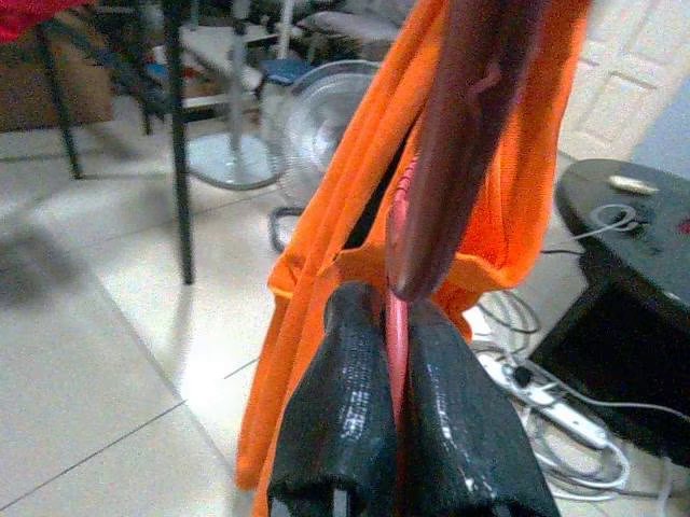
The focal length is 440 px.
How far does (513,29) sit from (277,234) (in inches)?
46.77

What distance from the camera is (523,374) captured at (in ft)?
3.562

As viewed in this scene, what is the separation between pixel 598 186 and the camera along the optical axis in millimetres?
1014

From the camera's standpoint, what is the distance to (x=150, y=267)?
3.423 ft

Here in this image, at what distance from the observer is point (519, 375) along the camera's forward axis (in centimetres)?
108.3

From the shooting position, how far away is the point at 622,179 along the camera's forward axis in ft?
3.406

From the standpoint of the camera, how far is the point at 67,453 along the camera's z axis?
733mm

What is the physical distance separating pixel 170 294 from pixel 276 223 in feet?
1.220

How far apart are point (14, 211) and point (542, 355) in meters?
1.356

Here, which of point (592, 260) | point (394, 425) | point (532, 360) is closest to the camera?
point (394, 425)

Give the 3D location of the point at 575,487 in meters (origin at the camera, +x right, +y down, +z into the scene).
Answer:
(0.496, 0.500, 0.949)

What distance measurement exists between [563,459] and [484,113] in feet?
3.741

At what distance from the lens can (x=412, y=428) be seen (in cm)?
6.2

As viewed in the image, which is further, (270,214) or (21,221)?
(270,214)

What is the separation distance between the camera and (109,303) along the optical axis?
3.101 feet

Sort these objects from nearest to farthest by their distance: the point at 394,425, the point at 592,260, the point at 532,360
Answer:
the point at 394,425 < the point at 592,260 < the point at 532,360

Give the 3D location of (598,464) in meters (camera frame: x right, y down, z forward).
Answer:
(0.576, 0.474, 0.997)

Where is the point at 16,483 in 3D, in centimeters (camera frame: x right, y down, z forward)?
(-52.5, 35.4, 68.8)

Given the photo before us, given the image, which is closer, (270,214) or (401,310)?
(401,310)

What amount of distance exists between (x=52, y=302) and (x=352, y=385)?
105.3cm

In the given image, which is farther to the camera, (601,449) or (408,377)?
(601,449)

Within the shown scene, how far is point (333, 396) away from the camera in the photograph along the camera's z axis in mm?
61

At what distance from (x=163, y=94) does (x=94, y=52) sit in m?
0.180
